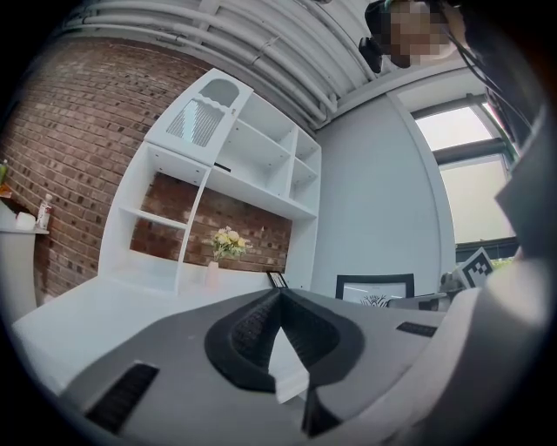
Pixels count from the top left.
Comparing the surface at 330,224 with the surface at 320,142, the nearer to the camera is the surface at 330,224.
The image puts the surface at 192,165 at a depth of 43.6 cm.
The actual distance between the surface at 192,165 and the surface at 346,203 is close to 110.4 cm.
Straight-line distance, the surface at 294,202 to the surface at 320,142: 127.5 cm.
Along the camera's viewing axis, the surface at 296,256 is 89.7 cm out.
